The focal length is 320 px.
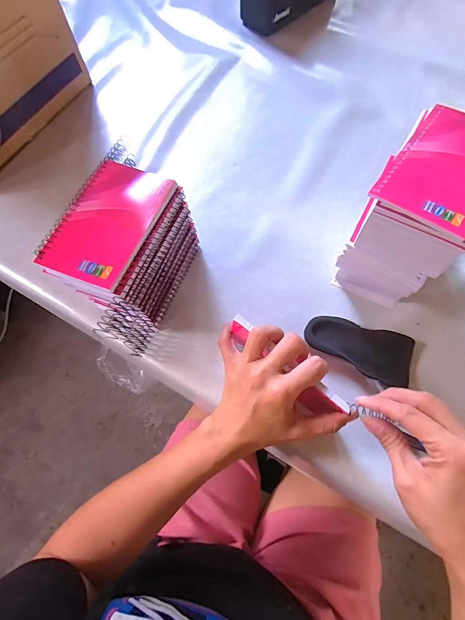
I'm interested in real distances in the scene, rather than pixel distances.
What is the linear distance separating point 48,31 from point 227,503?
70.6cm

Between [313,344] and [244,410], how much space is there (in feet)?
0.408

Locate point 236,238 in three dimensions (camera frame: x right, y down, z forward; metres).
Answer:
(0.006, -0.097, 0.443)

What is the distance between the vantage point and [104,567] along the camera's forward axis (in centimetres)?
28.1

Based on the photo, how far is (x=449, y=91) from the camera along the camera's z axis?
531 mm

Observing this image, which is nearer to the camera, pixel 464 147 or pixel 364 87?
pixel 464 147

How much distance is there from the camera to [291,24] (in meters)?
0.604

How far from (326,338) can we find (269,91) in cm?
44.0

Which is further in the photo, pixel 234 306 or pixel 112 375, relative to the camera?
pixel 112 375

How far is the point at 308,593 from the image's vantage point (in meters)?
0.389

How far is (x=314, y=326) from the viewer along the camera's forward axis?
0.373m

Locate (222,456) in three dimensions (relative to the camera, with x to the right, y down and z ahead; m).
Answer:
(-0.009, 0.134, 0.296)

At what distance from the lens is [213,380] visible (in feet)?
1.206

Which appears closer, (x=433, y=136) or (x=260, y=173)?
(x=433, y=136)

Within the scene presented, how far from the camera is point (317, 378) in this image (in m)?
0.281

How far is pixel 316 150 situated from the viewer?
1.633 feet

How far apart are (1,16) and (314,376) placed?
1.865 ft

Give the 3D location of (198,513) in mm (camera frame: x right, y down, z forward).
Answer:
(-45, 272, 432)

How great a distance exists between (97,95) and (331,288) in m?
0.524

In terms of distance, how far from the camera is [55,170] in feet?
1.656

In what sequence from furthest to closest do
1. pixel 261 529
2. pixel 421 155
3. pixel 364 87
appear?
pixel 364 87 → pixel 261 529 → pixel 421 155

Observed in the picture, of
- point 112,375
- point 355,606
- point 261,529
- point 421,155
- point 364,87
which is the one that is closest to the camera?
point 421,155

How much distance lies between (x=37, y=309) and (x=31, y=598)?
44.07 inches
